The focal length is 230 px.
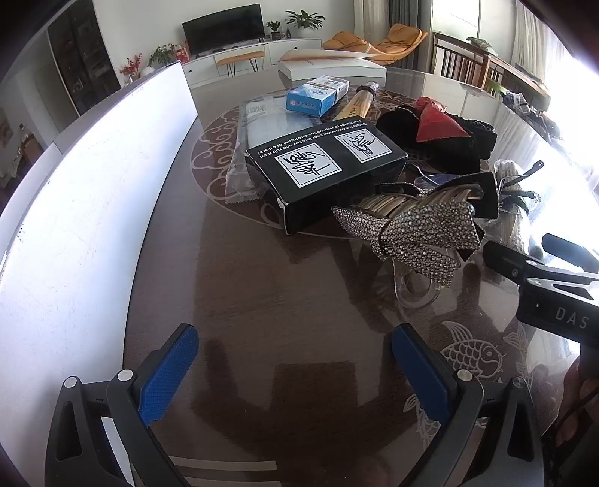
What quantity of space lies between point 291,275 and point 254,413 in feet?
0.269

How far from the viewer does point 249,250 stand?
0.149 m

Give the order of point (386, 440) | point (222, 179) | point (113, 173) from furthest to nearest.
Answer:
point (222, 179)
point (113, 173)
point (386, 440)

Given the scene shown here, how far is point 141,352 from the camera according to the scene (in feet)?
0.388

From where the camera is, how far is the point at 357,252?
0.142 meters

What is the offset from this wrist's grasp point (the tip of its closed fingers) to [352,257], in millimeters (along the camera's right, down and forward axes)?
(37, -36, 10)

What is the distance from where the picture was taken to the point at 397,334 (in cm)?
10.4

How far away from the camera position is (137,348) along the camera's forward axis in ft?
0.393

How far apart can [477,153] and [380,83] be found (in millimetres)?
290

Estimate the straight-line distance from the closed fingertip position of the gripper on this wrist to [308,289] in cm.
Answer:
2.0

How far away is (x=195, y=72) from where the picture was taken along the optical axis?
5.891ft

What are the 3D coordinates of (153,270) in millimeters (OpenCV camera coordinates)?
(-104, 8, 149)

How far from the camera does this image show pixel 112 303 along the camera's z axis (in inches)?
4.56

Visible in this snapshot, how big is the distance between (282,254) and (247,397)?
8.8 cm

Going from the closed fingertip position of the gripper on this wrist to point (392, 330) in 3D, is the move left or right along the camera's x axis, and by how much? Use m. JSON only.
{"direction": "right", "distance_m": 0.055}

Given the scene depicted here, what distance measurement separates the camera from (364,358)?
0.109 metres

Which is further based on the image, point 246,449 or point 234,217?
point 234,217

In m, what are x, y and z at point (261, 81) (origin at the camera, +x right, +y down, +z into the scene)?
(-0.063, -0.355, 0.354)

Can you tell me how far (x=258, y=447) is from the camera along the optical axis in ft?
0.292

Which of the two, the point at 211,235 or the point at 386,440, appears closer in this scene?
the point at 386,440

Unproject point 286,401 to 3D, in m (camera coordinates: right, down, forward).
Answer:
(-0.003, 0.072, 0.102)

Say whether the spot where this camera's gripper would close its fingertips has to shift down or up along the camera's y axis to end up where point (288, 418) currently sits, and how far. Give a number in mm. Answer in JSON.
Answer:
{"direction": "down", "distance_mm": 46}

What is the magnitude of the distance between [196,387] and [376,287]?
4.69 inches

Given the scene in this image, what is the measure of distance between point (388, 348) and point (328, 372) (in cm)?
3.4

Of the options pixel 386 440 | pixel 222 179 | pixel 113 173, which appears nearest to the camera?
pixel 386 440

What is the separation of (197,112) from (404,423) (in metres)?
0.431

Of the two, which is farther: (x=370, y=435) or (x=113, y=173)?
(x=113, y=173)
